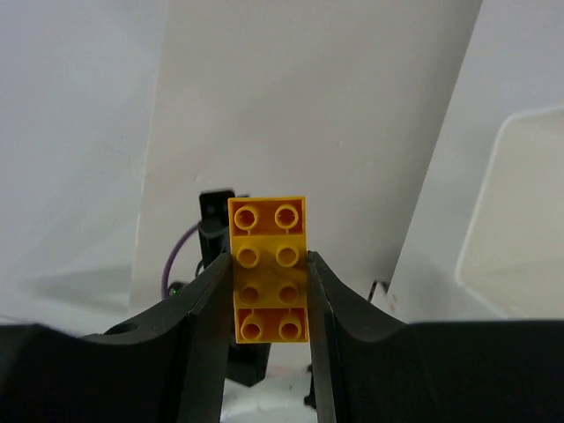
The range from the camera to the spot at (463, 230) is 472 millimeters.
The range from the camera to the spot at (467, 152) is 512 millimeters.
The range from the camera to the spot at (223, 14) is 642 millimeters.
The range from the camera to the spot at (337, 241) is 761 millimeters.
